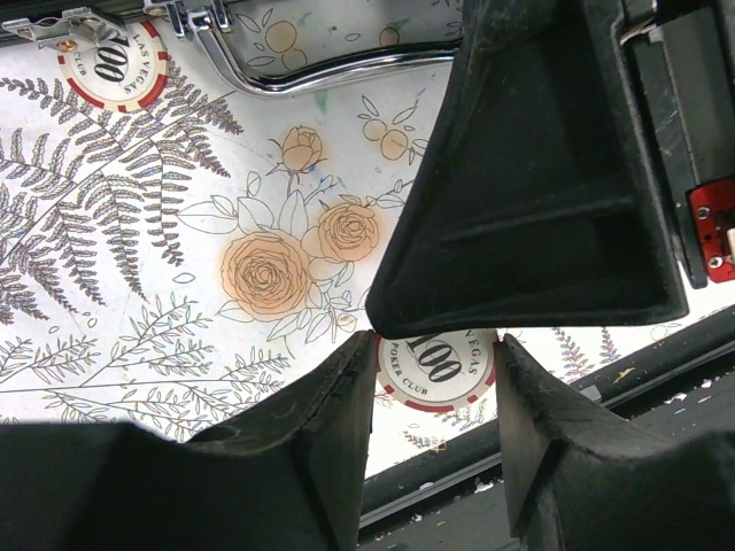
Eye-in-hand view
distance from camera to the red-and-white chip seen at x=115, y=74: 192 mm.
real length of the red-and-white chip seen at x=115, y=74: 39 mm.
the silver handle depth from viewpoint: 196 mm.
